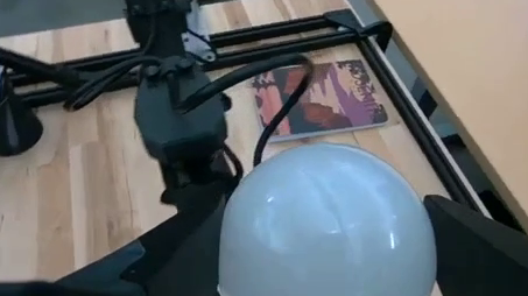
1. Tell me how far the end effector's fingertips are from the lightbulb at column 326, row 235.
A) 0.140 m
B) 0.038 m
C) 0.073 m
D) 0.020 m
D
